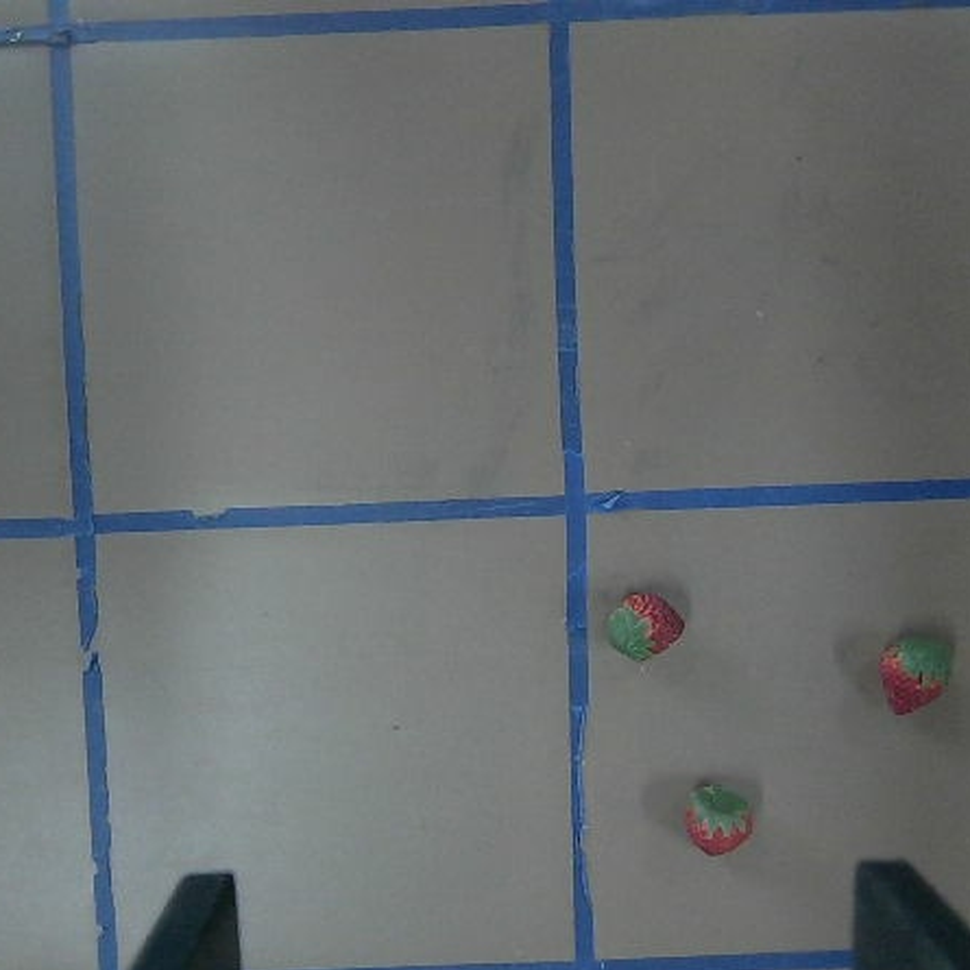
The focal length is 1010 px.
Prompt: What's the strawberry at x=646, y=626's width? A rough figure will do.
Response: 3 centimeters

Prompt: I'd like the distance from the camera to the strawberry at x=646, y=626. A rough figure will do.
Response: 49 centimeters

